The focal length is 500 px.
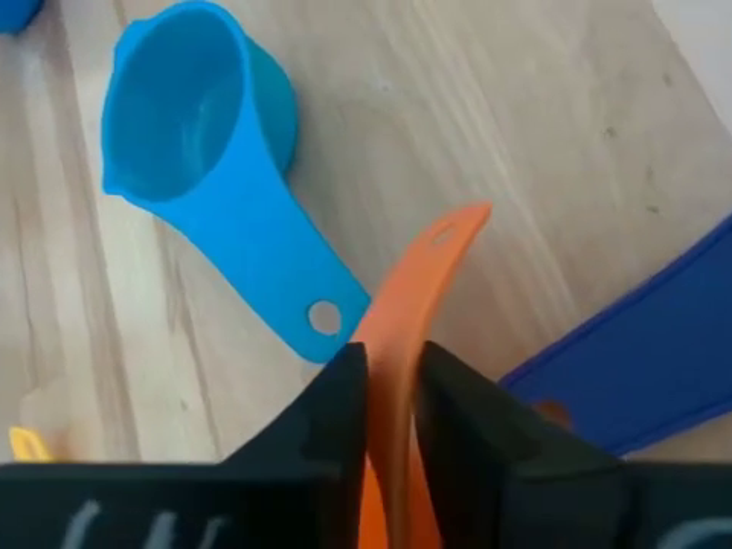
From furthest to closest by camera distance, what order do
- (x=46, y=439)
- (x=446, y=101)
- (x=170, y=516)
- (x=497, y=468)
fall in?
(x=46, y=439)
(x=446, y=101)
(x=497, y=468)
(x=170, y=516)

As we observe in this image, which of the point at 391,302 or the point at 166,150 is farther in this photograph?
the point at 166,150

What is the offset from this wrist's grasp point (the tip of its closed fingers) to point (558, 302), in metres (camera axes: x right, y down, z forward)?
(0.048, -0.012, 0.028)

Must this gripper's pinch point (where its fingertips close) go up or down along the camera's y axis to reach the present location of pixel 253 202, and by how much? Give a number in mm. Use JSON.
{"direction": "up", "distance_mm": 41}

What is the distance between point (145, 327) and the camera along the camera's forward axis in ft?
0.699

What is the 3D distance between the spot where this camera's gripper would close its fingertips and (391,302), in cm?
1.4

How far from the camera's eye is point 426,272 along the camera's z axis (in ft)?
0.367

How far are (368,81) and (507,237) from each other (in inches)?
2.92

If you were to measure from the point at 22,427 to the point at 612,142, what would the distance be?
0.982ft

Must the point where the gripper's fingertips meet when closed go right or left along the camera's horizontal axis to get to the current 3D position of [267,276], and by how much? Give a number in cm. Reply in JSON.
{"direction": "left", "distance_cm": 3.3}

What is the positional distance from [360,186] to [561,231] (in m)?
0.066

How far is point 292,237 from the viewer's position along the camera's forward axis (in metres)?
0.141

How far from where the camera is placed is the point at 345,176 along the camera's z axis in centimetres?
17.3

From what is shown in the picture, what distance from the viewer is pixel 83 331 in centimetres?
23.4

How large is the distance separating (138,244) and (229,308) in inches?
2.56

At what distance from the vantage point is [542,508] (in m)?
0.051

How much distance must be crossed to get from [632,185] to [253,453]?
11.9cm

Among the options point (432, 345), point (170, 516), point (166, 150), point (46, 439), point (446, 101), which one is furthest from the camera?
point (46, 439)

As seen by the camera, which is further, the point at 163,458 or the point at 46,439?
the point at 46,439

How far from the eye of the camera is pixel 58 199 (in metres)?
0.255

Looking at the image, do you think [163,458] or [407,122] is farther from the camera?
[163,458]

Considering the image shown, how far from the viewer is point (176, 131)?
196mm

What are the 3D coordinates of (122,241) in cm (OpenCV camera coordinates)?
(-11.5, -1.6, 22.6)

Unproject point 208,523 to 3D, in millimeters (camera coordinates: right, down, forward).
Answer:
(-12, 18, 35)

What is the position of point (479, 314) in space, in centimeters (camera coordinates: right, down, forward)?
(3.3, 1.2, 14.7)

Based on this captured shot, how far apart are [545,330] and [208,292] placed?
12.8 cm

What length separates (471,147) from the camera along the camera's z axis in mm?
153
